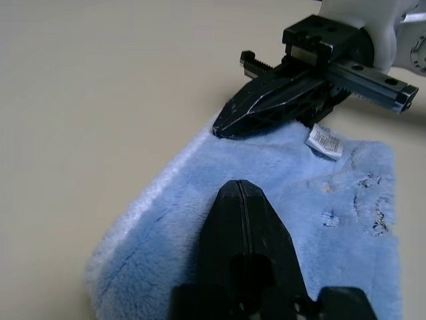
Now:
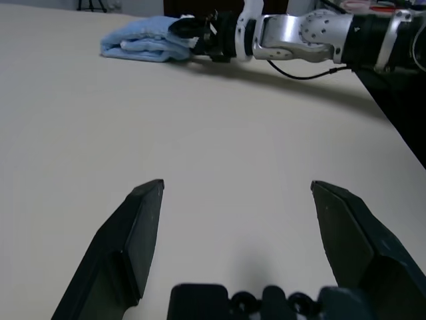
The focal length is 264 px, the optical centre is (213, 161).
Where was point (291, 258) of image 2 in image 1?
out of view
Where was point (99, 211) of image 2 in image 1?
hidden
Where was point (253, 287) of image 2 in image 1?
out of view
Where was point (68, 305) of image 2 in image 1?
on the gripper
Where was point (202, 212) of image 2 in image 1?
hidden
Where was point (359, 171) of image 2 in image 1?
out of view
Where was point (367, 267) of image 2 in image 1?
on the gripper
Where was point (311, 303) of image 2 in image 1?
on the gripper
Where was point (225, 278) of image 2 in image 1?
out of view
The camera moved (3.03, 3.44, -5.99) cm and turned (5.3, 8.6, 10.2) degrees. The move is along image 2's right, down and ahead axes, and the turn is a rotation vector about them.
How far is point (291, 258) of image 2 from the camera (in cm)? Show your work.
Same point in image 1: out of view, so can't triangulate
Depth ≈ 17.7 cm
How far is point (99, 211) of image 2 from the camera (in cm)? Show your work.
Same point in image 1: hidden, so can't triangulate
Depth ≈ 18.8 cm
